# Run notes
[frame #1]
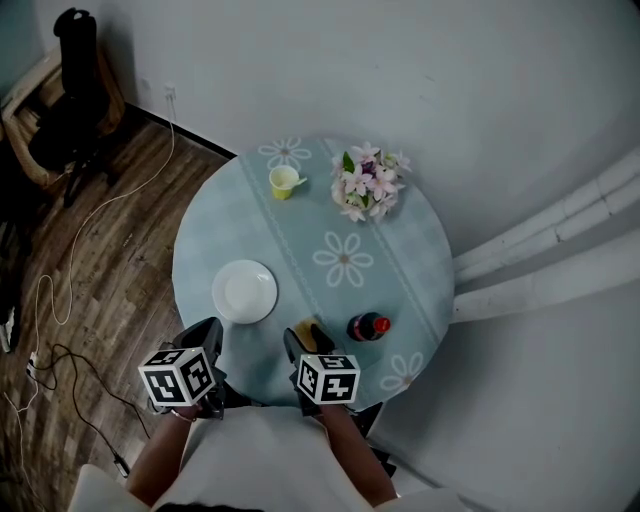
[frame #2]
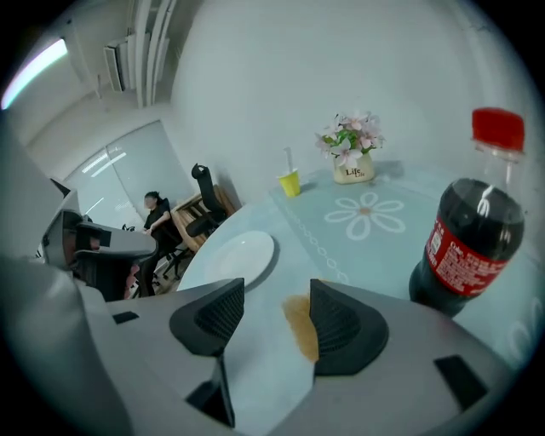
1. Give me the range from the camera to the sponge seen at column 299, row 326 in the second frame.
Approximately 113 millimetres.
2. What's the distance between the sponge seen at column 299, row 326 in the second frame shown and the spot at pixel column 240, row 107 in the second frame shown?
Approximately 1291 millimetres.
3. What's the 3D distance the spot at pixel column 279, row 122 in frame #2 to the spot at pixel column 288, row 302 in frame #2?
Approximately 968 millimetres.
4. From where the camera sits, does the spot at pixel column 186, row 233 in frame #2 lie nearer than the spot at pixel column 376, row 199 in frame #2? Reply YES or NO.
NO.
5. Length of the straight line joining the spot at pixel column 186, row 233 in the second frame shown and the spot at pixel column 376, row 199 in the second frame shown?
Approximately 2056 millimetres.
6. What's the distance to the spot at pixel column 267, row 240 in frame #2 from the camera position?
Approximately 251 millimetres.
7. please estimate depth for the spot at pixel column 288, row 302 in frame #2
Approximately 142 millimetres.
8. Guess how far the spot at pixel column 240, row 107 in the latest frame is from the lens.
Approximately 847 millimetres.
